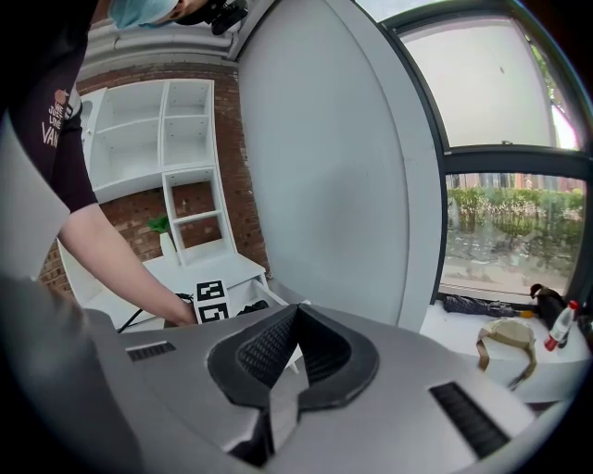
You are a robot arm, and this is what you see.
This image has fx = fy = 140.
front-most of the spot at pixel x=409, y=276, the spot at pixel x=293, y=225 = spot at pixel x=409, y=276
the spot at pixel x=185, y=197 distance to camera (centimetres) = 80.3
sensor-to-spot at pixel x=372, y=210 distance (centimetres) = 45.0
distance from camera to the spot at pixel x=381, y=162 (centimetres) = 37.8
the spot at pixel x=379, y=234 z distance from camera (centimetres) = 45.0
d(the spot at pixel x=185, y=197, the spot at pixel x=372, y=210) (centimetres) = 110.8
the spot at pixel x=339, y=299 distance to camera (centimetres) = 68.1
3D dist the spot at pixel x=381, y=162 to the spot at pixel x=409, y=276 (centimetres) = 38.3
